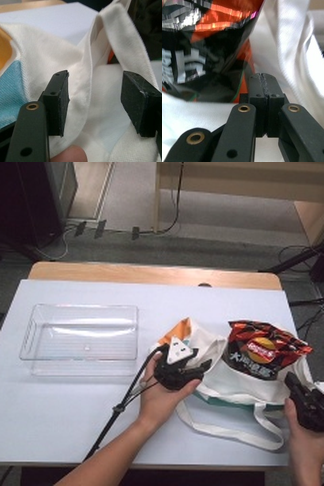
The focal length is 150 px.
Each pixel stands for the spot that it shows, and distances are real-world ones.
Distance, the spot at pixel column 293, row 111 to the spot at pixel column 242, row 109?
1.0 inches
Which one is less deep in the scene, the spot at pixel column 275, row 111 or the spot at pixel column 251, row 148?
The spot at pixel column 251, row 148
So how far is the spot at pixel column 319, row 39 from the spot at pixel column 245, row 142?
74.3 inches
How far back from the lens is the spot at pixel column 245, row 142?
2.0 inches
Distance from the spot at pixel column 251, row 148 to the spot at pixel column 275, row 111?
1.4 inches
